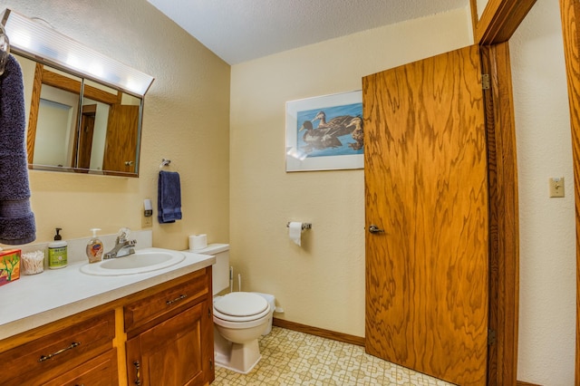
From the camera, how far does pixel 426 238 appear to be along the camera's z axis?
157cm

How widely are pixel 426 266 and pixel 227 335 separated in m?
1.37

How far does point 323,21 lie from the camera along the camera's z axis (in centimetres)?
183

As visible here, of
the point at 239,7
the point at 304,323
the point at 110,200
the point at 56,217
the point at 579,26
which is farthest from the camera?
the point at 304,323

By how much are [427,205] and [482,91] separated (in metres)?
0.75

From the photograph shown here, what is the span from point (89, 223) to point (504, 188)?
2392 millimetres

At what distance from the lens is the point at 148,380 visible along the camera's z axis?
105 cm

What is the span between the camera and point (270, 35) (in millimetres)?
1998

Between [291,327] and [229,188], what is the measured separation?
4.62 ft

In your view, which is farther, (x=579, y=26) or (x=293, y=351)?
(x=293, y=351)

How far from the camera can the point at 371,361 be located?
170cm

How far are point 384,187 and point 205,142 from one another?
1.53 meters

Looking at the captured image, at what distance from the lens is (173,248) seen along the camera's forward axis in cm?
180

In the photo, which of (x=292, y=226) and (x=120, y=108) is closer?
(x=120, y=108)

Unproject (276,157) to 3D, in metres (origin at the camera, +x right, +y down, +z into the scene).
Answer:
(-0.12, -0.33, 2.22)

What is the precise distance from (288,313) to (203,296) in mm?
1034

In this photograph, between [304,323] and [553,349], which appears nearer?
[553,349]

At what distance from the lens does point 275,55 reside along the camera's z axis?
2.26 metres

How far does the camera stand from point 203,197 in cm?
208

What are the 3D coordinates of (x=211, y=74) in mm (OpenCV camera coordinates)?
(-720, -1087, 2203)

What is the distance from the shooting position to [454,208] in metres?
1.49

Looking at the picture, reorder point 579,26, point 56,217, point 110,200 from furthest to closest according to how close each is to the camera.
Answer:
point 110,200
point 56,217
point 579,26

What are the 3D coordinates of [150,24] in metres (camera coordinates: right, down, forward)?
(-0.98, -1.19, 1.68)
